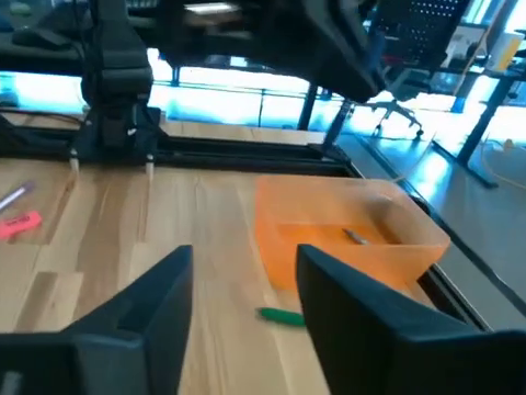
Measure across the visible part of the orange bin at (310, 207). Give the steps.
Actual span ≈ 19.5 cm
Opposite edges: (255, 232), (444, 232)
Apparent span = 444 - 255 = 189 px
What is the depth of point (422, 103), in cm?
326.2
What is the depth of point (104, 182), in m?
0.48
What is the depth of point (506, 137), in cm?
318.8
